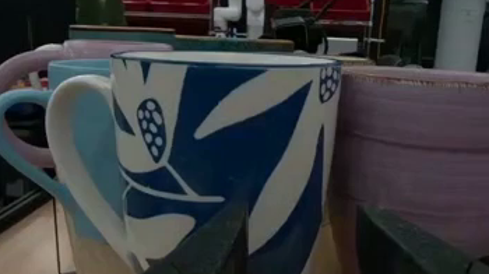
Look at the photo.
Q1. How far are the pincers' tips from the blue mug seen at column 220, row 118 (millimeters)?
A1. 45

